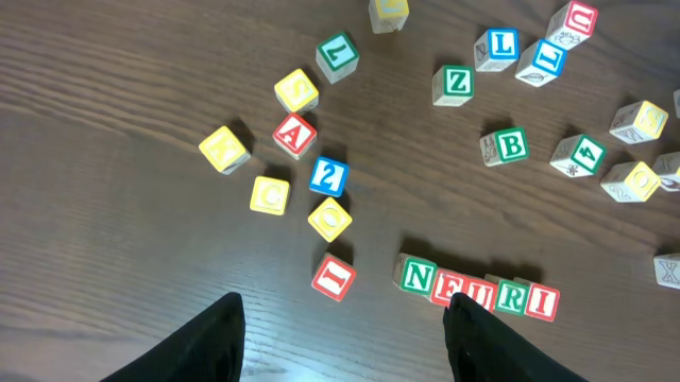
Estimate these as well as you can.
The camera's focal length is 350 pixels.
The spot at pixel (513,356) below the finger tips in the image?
Yes
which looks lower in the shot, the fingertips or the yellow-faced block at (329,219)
The fingertips
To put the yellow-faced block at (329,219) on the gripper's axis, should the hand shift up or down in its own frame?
Down
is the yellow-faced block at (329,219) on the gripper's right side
No
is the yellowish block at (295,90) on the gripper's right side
No
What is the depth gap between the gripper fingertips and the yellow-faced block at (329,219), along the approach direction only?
About 19.3 cm
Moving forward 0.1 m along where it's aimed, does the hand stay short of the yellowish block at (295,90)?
Yes
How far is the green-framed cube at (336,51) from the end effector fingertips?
About 27.3 cm
